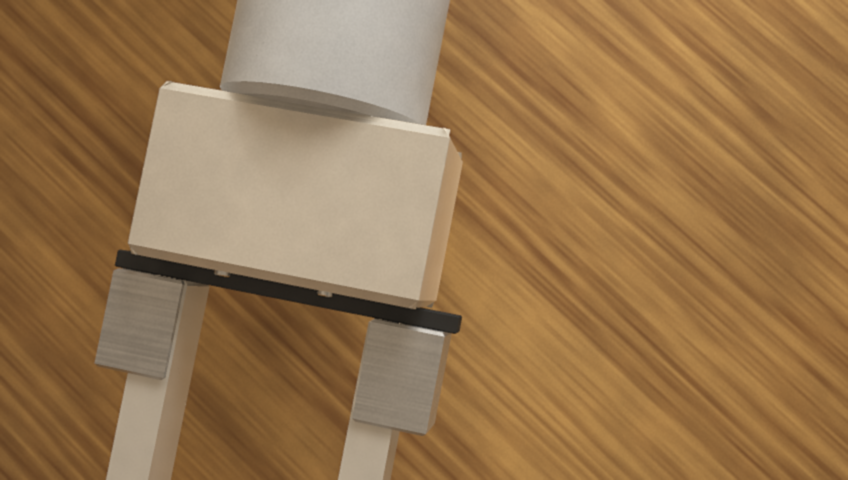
Of the spot at (x=475, y=189) and the spot at (x=431, y=275), the one nearer the lens is the spot at (x=431, y=275).
Seen from the camera, the spot at (x=159, y=354) lies at a depth of twelve inches.
Relative to the camera, the spot at (x=394, y=3) sits at a depth of eleven inches.
Measured from the camera, the spot at (x=367, y=290) is eleven inches away.
